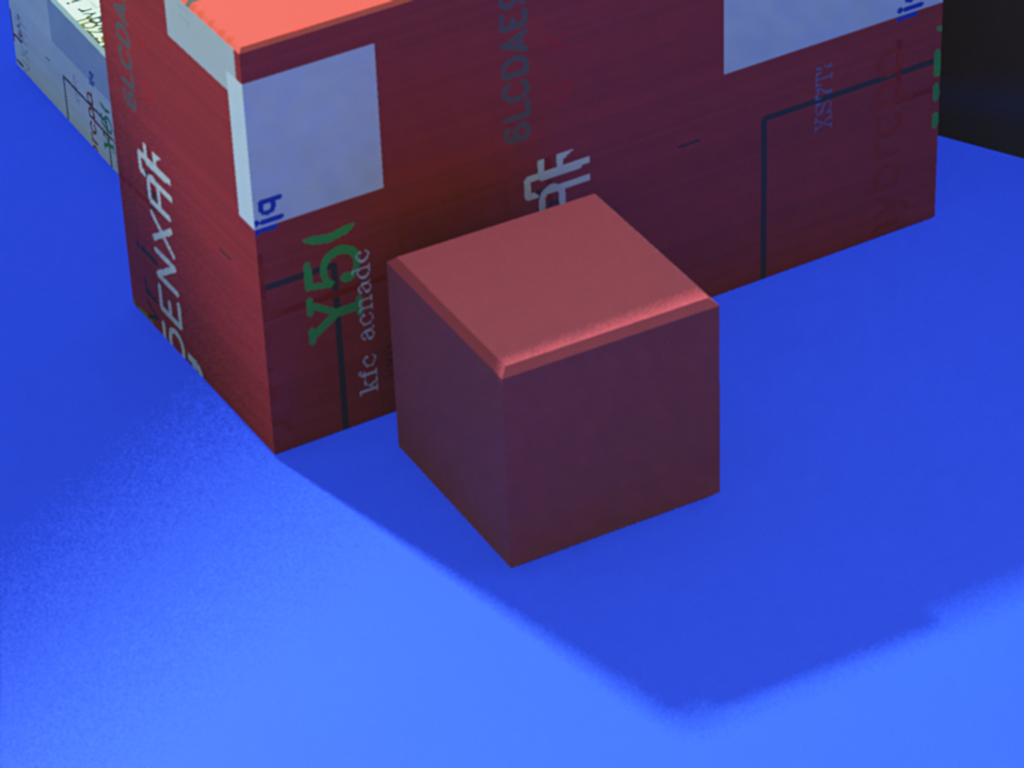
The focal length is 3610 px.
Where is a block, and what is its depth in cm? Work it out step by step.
Location: (556, 378)
Edge pixels: (509, 221), (609, 532)
Size in the image = √((609 − 509)² + (532 − 221)²) = 327 px
Real size ≈ 6.2 cm
Depth = focal length × real size / size in the image = 3610 × 6.2 / 327 = 68.4 cm
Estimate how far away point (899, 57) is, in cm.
74.3
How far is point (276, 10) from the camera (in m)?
0.668
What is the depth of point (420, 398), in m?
0.689
